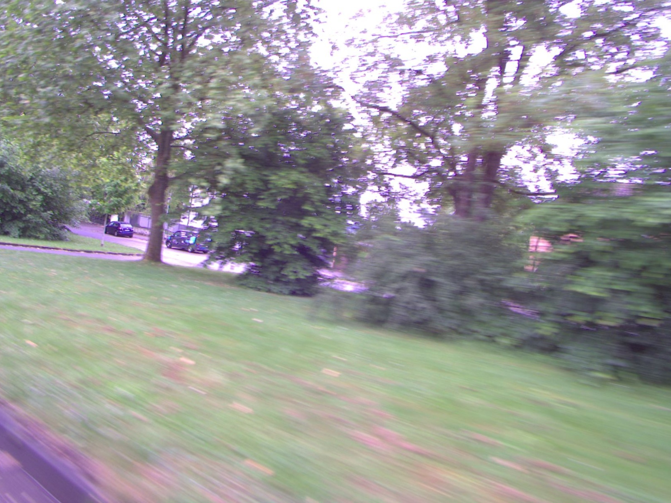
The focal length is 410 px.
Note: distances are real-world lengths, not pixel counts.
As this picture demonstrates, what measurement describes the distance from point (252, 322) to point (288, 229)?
635 cm

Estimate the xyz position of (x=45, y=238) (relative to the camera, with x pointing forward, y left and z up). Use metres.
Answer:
(27.07, 18.83, 0.81)

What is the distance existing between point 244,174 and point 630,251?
9.48 meters

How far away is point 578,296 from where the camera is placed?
20.2 ft

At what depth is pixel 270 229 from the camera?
40.1ft

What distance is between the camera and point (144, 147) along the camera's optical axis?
66.1ft

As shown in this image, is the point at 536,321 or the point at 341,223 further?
the point at 341,223

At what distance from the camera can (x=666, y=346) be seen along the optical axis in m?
6.60

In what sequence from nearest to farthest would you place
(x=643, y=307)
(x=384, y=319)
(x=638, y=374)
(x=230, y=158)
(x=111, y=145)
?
(x=643, y=307) < (x=638, y=374) < (x=384, y=319) < (x=230, y=158) < (x=111, y=145)

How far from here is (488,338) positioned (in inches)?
320

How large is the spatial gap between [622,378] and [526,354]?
4.30 feet

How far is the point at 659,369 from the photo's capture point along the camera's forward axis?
20.9 feet

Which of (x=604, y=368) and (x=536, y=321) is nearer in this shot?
(x=604, y=368)

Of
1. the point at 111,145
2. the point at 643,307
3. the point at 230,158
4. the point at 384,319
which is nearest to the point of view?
the point at 643,307

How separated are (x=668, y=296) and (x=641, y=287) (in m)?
0.71

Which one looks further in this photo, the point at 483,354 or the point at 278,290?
the point at 278,290

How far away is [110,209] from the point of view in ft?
94.6

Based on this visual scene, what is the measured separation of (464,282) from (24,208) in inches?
1093

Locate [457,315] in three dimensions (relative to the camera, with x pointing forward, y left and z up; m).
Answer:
(7.48, -2.21, -1.12)

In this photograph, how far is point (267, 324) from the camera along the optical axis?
282 inches

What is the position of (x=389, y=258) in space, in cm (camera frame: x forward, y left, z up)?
(773, -101, -14)

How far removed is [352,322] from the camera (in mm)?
8405

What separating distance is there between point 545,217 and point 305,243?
287 inches
